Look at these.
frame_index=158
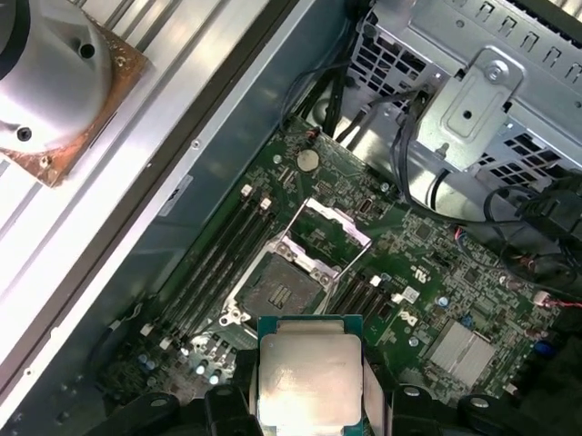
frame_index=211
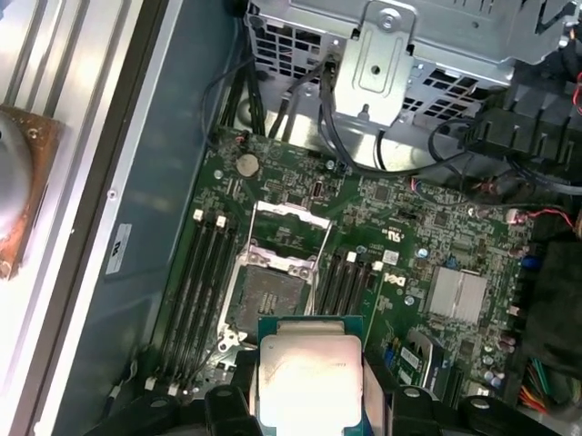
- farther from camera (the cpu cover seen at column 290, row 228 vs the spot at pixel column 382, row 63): The cpu cover seen at column 290, row 228
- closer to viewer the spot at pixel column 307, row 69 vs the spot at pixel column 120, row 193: The spot at pixel column 120, row 193
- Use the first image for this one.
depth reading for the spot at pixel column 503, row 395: 0.318 m
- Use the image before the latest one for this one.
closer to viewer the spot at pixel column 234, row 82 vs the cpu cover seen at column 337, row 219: The spot at pixel column 234, row 82
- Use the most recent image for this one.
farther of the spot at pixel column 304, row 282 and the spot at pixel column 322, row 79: The spot at pixel column 304, row 282
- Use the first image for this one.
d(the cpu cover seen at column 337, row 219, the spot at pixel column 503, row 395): 0.216 m
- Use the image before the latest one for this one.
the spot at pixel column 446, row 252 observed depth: 0.325 m
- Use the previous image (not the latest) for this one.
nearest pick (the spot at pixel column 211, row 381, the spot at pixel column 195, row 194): The spot at pixel column 195, row 194
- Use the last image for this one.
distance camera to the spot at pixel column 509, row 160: 0.271 m
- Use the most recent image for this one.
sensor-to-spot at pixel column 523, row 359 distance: 0.301 m
